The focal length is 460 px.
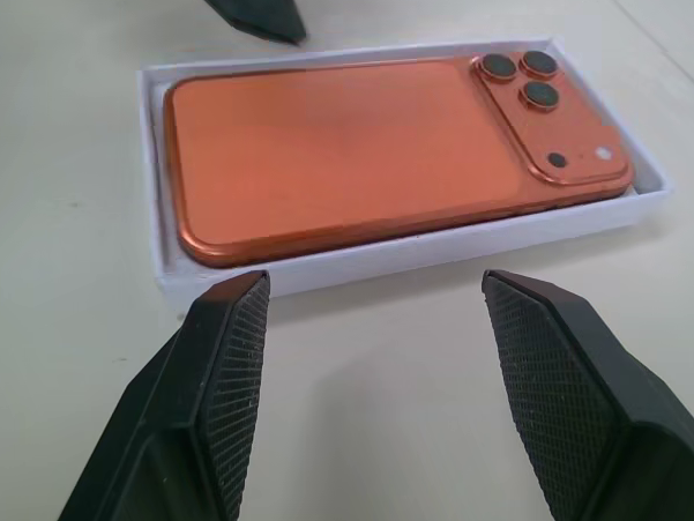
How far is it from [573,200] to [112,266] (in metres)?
0.160

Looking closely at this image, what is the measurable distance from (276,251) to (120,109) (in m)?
0.094

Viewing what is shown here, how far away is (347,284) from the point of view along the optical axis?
14.5 cm

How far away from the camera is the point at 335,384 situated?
122 mm

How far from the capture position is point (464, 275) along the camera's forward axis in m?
0.154

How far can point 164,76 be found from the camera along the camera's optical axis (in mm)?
176

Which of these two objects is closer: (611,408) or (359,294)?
(611,408)

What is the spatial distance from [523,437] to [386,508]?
0.042 meters

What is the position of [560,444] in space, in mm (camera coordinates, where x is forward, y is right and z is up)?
(69, 32, -28)

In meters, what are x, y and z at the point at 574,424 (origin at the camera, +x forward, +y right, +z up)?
(0.065, 0.032, -0.023)

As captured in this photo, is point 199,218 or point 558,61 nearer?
point 199,218

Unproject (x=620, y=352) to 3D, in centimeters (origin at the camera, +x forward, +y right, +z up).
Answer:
(6.5, 3.9, -1.3)

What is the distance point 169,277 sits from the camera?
129 mm

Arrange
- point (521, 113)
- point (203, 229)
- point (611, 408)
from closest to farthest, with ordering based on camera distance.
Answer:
point (611, 408) → point (203, 229) → point (521, 113)

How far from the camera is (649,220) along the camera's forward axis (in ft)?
0.583

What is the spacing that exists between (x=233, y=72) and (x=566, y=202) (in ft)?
0.444

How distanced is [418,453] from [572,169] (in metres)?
0.120

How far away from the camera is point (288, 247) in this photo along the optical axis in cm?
13.7

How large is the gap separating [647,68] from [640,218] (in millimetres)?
110

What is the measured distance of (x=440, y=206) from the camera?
15.2cm

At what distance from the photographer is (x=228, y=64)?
0.583 ft

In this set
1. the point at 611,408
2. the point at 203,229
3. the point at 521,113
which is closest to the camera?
the point at 611,408
